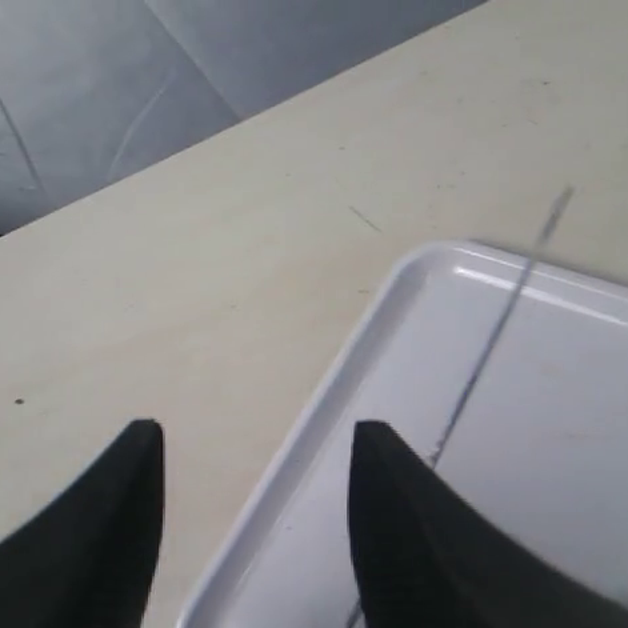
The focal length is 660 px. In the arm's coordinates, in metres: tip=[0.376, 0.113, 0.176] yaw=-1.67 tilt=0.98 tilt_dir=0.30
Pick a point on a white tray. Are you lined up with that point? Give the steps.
White tray: at (567, 450)
Spot straight below the gripper: (493, 578)
Error right in the picture ≈ 0.038 m
Error up in the picture ≈ 0.049 m
Picture right, in the arm's axes = (cos(yaw), sin(yaw)) = (cos(-1.67), sin(-1.67)) = (-0.099, -0.995)
Picture up, in the arm's axes = (-sin(yaw), cos(yaw)) = (0.995, -0.099)
Move = error right · picture right + error up · picture up = 0.038 · (-0.099, -0.995) + 0.049 · (0.995, -0.099) = (0.045, -0.043) m
Target = tip + move = (0.376, 0.113) + (0.045, -0.043) = (0.421, 0.070) m
Distance to move = √(0.045² + (-0.043)²) = 0.062 m
Lined up (within 0.02 m)? 0.062 ≥ 0.02, so no
